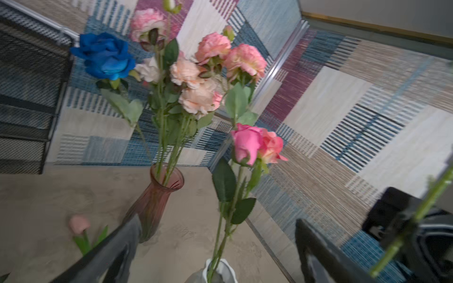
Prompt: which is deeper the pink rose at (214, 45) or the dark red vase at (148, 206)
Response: the dark red vase

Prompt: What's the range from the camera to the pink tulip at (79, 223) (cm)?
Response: 41.7 cm

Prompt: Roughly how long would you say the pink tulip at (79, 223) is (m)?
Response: 0.048 m

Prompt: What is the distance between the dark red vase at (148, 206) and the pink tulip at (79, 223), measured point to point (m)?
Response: 0.183 m

